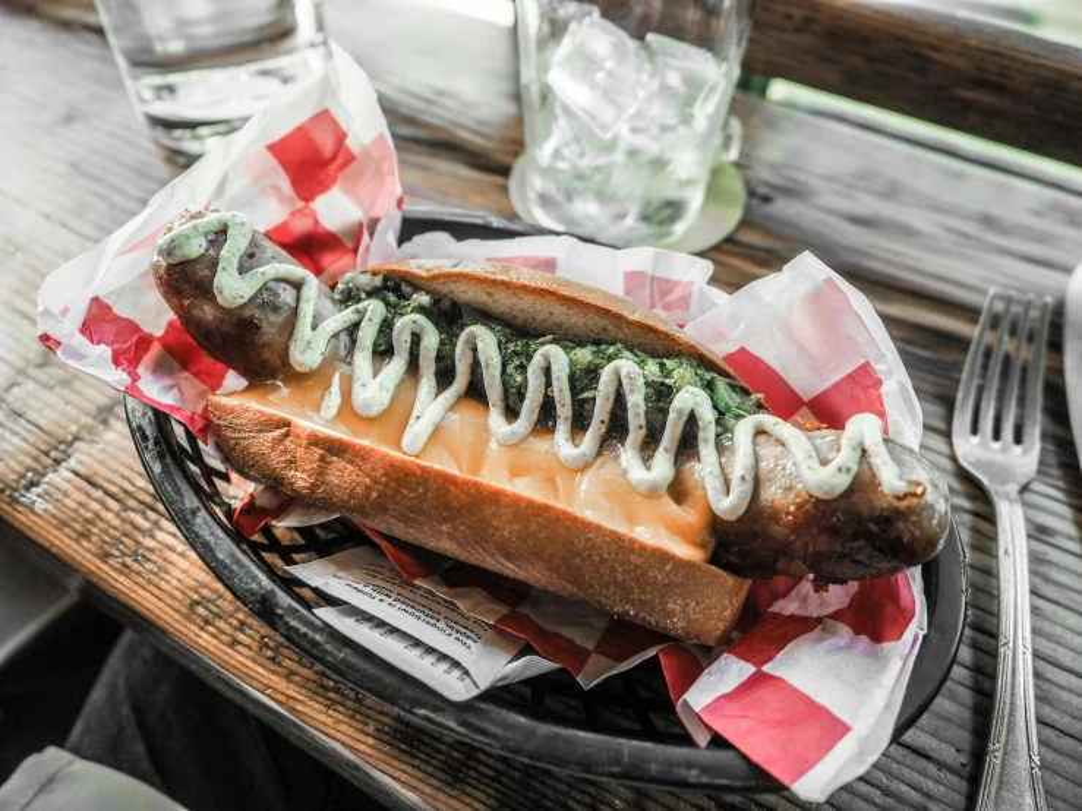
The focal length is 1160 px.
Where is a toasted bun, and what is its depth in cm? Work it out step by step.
Pixel: (482, 523)
Endpoints: (214, 422), (737, 615)
Span in the image = √((737 − 214)² + (615 − 422)²) = 557 px
Real span ≈ 14.9 cm
Distance from the camera = focal length × real span ÷ span in the image = 1160 × 14.9 ÷ 557 = 31.0 cm
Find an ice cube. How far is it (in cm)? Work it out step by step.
Pixel: (601, 75)
Endpoints: (579, 21), (621, 125)
Span in the image = √((621 − 579)² + (125 − 21)²) = 112 px
Real span ≈ 4.2 cm
Distance from the camera = focal length × real span ÷ span in the image = 1160 × 4.2 ÷ 112 = 43.5 cm
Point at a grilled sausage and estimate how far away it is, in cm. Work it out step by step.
Pixel: (245, 322)
Endpoints: (155, 253), (344, 357)
Span in the image = √((344 − 155)² + (357 − 253)²) = 216 px
Real span ≈ 6.2 cm
Distance from the camera = focal length × real span ÷ span in the image = 1160 × 6.2 ÷ 216 = 33.3 cm
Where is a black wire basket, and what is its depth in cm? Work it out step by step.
Pixel: (536, 701)
Endpoints: (138, 450), (899, 731)
Span in the image = √((899 − 138)² + (731 − 450)²) = 811 px
Real span ≈ 20.1 cm
Distance from the camera = focal length × real span ÷ span in the image = 1160 × 20.1 ÷ 811 = 28.7 cm
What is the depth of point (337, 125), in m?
0.383
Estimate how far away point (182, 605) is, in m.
0.336
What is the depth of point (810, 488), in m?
0.286
